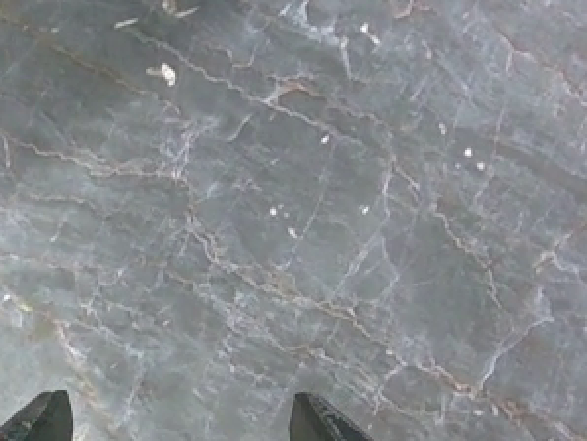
Prompt: Is the surface at (168, 160) at less than 0.6 m from the camera?
(A) Yes
(B) No
Response: (A) Yes

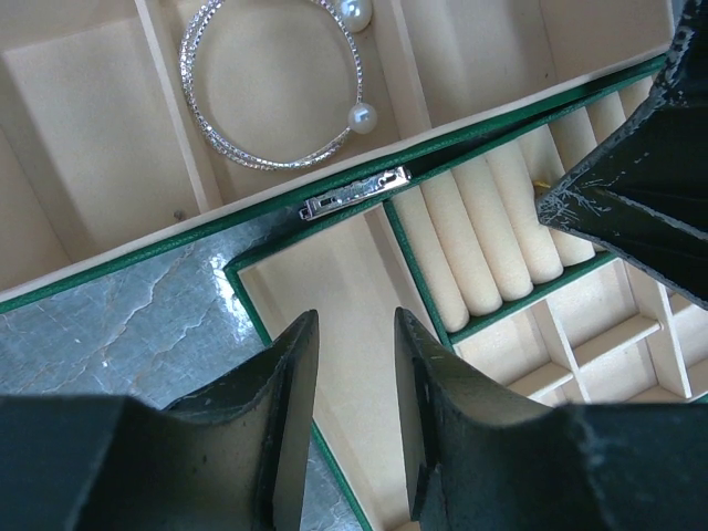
Prompt: Is the surface at (31, 44) at less than 0.1 m from the camera?
(A) No
(B) Yes
Response: (A) No

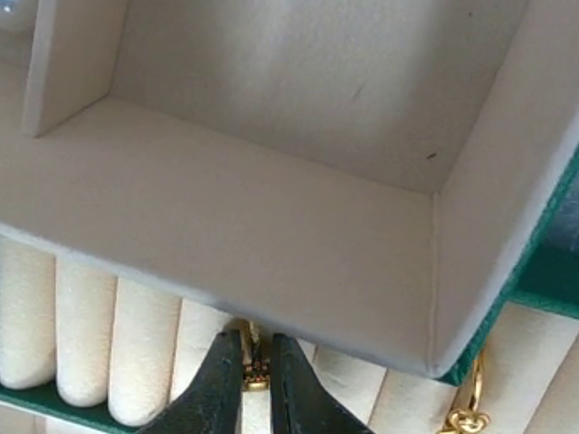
Prompt: Is the surface at (220, 326) at less than 0.07 m from the camera?
(A) No
(B) Yes
Response: (A) No

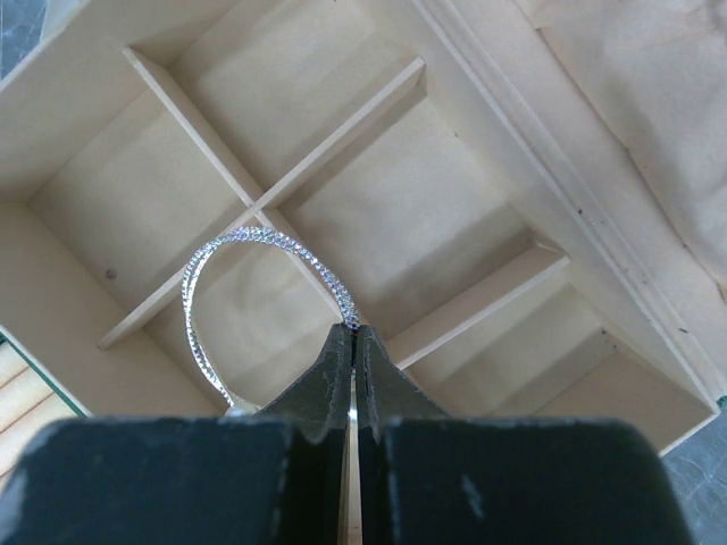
Prompt: Is the surface at (24, 221) at less than 0.07 m from the camera?
(A) Yes
(B) No
Response: (B) No

